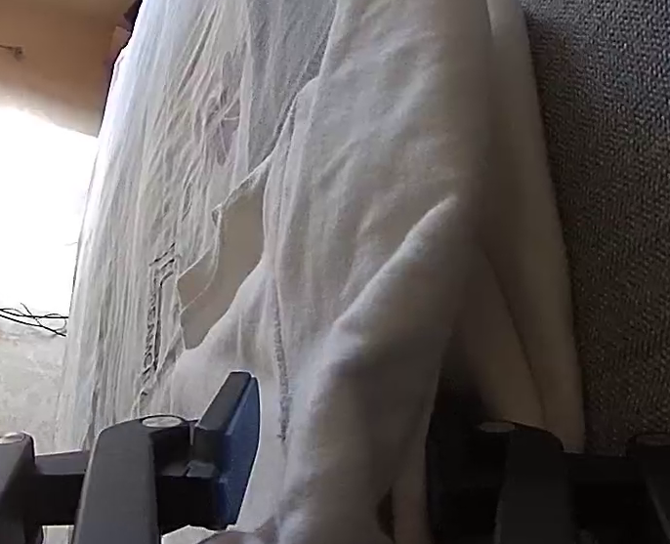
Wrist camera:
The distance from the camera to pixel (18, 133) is 244 cm.
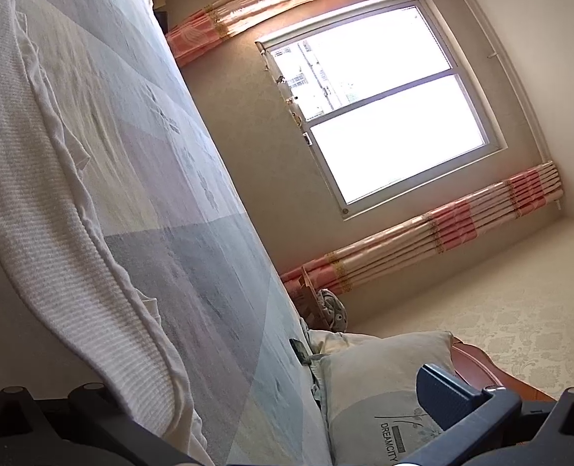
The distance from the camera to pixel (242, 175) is 245 cm.
